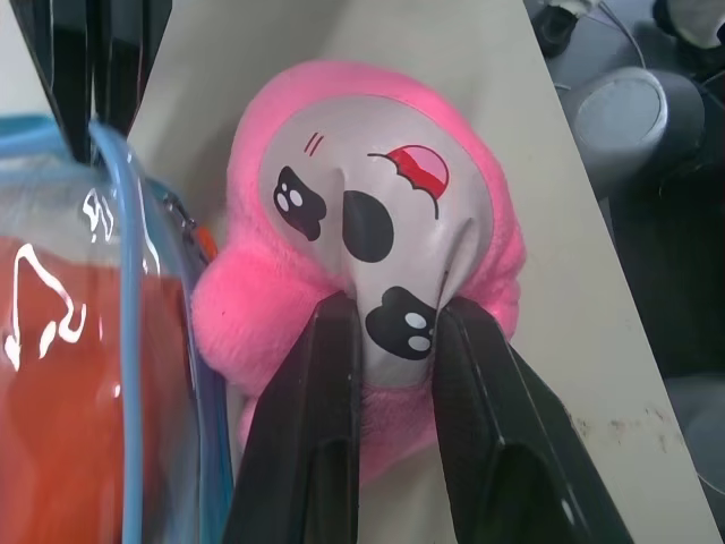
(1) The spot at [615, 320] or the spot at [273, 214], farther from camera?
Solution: the spot at [615, 320]
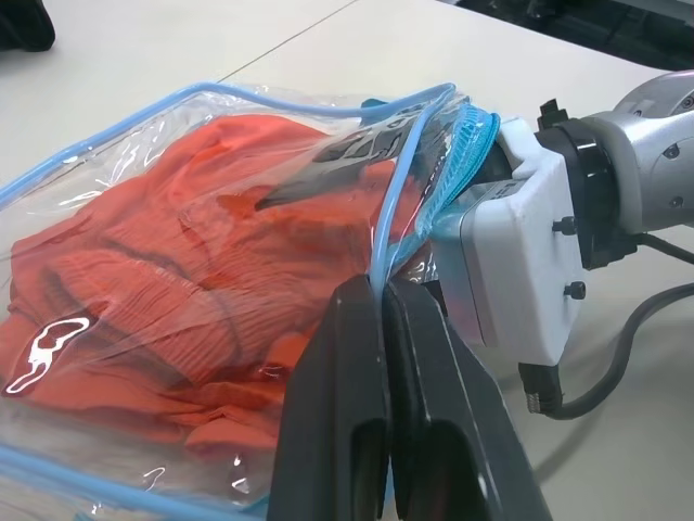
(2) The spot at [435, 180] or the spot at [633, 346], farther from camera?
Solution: the spot at [633, 346]
